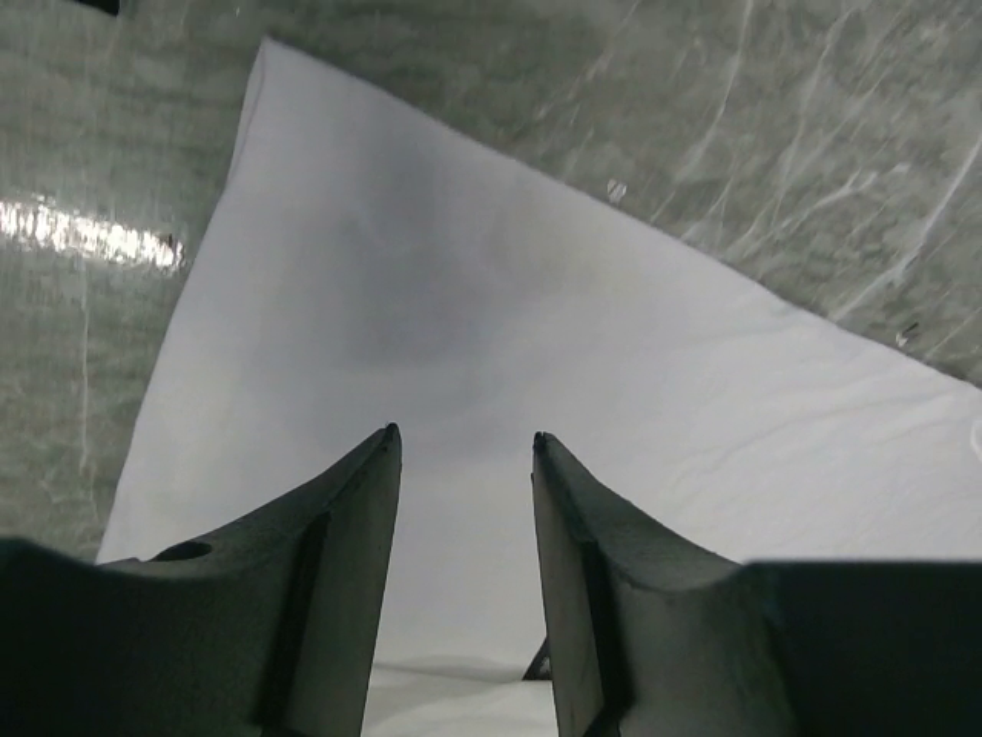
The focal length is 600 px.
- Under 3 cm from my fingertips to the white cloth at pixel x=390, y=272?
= Nope
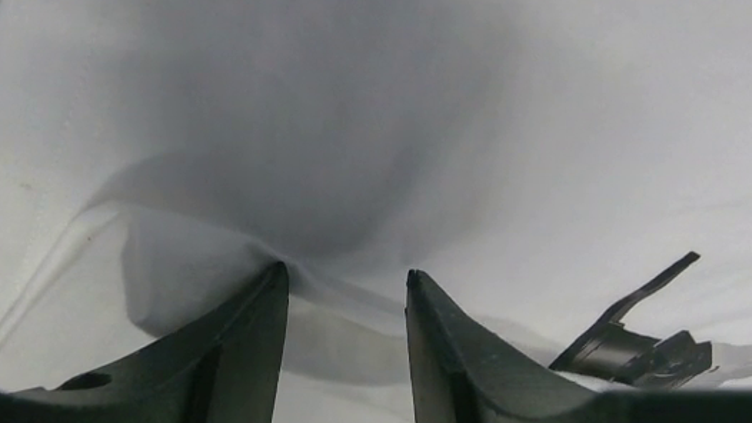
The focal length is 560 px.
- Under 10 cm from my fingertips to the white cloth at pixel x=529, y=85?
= Yep
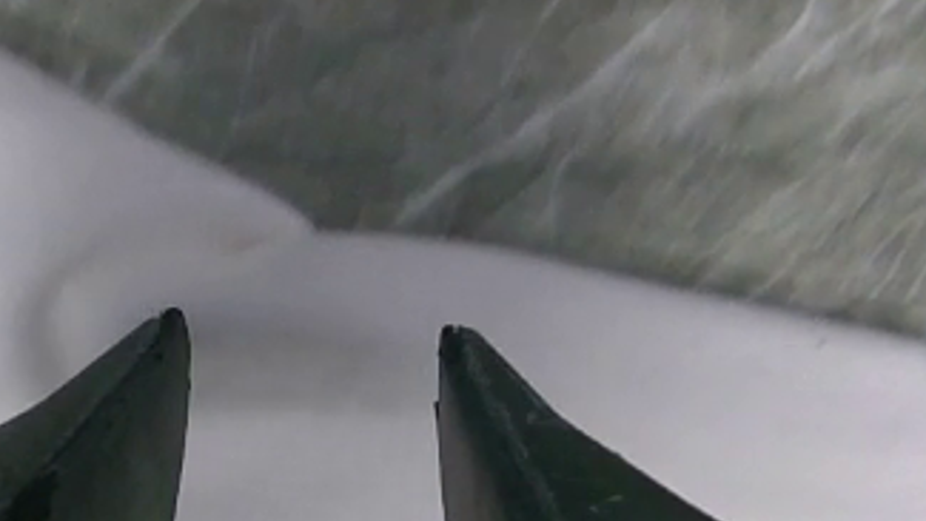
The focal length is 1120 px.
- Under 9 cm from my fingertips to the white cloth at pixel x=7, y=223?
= Yep
